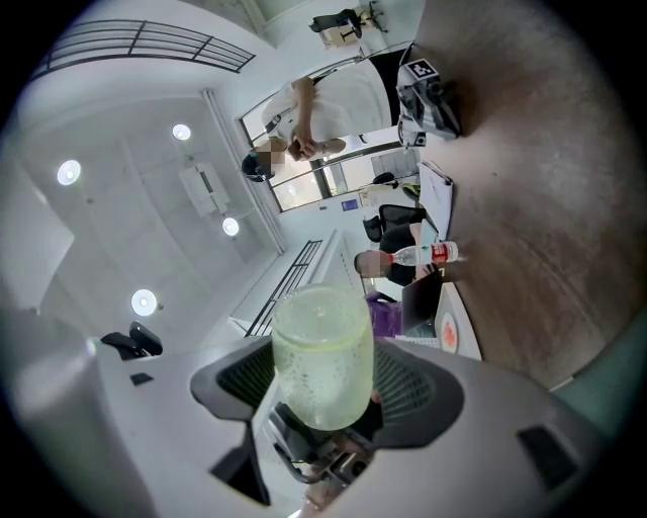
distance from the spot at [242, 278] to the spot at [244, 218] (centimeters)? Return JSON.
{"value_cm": 203}
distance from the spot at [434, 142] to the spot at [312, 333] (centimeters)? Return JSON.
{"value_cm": 63}
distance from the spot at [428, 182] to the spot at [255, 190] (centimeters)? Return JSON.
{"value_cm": 507}
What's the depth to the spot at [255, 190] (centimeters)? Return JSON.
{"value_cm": 436}
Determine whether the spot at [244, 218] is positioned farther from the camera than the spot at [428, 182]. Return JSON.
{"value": true}
